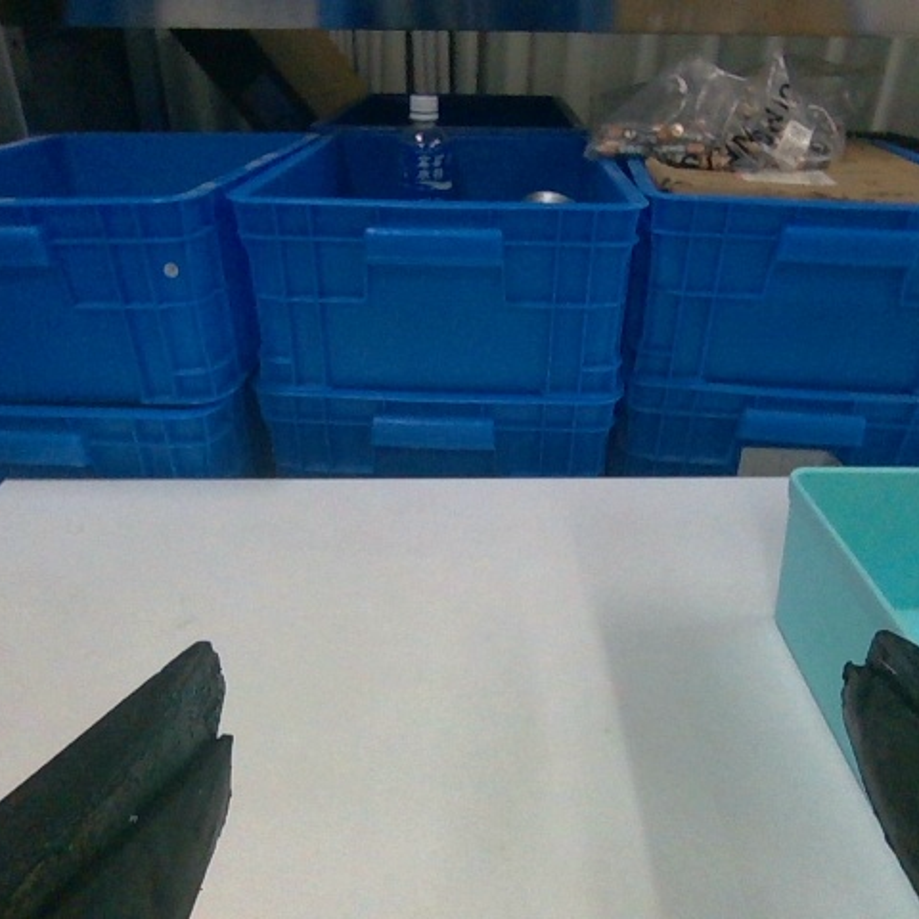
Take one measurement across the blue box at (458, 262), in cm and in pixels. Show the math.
Physical size: about 28.5 cm
Edges: (251, 261), (626, 264)
Apparent size = sqrt((626 - 251)^2 + (264 - 261)^2) = 375 px
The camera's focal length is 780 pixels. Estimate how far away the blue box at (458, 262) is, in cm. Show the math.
Distance = focal length * physical size / apparent size = 780 * 28.5 / 375 = 59.3 cm
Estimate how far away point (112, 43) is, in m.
1.090
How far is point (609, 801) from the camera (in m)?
0.364
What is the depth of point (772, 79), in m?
0.767
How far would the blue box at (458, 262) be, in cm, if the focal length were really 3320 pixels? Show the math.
Distance = focal length * physical size / apparent size = 3320 * 28.5 / 375 = 252.3 cm
